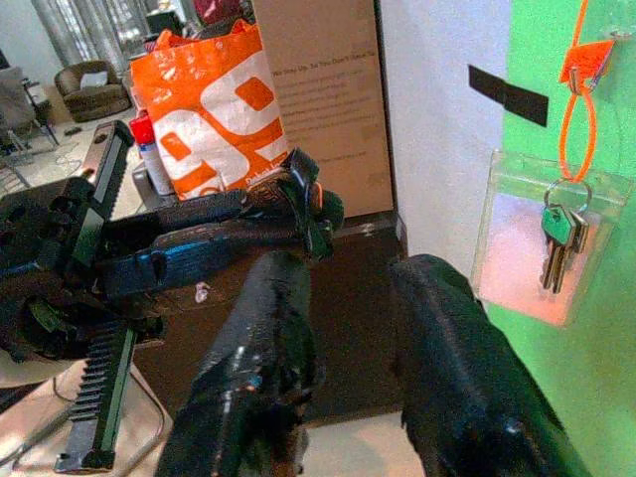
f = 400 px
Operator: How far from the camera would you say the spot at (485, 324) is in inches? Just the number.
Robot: 2.7
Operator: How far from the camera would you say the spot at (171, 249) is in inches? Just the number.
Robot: 4.6
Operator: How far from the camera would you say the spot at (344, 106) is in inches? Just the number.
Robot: 23.4
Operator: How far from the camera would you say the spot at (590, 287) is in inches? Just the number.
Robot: 8.4
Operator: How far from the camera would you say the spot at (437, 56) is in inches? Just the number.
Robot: 14.6
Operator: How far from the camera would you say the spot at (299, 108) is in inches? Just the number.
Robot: 23.5
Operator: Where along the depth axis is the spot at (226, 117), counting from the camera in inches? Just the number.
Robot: 28.7
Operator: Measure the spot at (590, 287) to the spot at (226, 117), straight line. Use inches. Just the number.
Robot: 25.7
